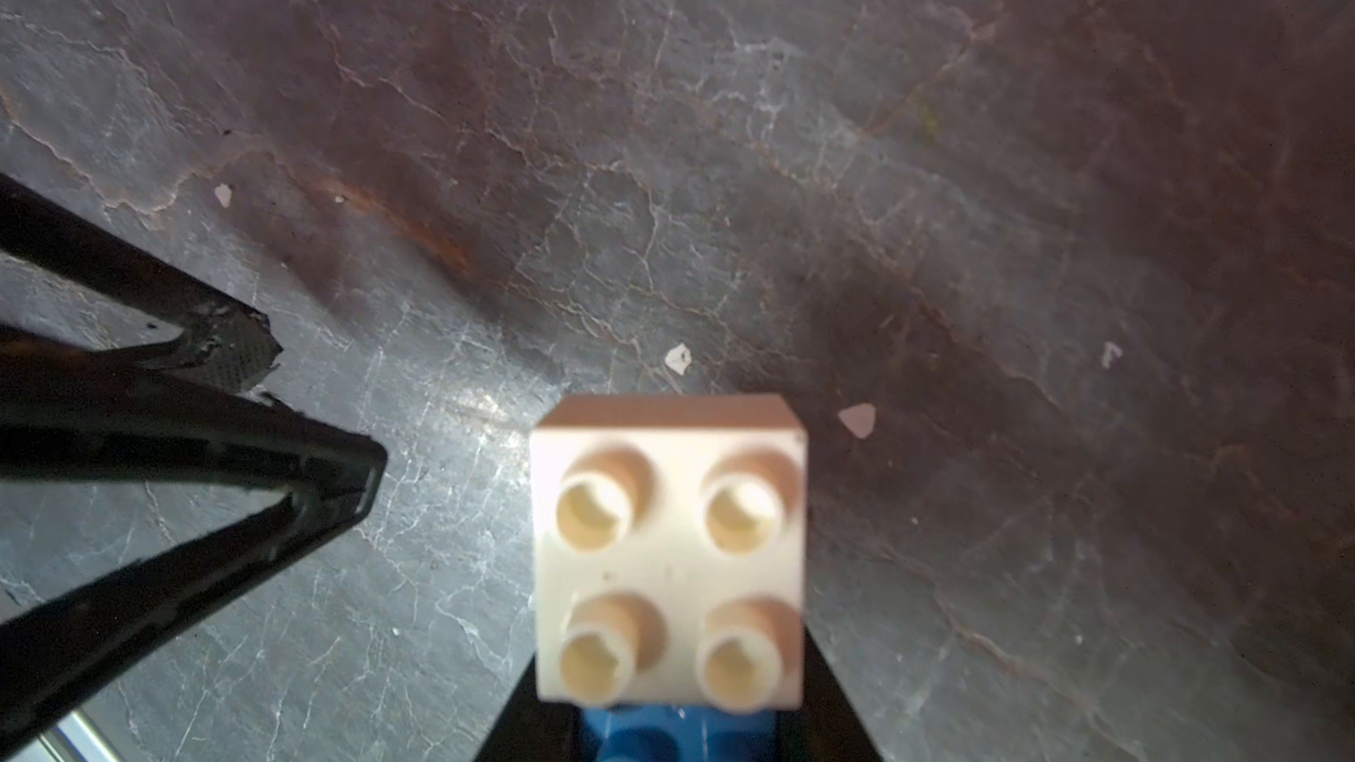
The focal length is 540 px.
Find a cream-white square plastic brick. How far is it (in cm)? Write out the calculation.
Pixel: (665, 480)
Opposite edges: (535, 553), (804, 553)
Size in the image = 804 − 535 = 269 px
Physical size ≈ 3.1 cm
Depth = focal length × physical size ÷ size in the image = 540 × 3.1 ÷ 269 = 6.2 cm
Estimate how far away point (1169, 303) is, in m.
0.13
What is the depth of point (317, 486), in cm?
8.9
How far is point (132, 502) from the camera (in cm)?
17.1
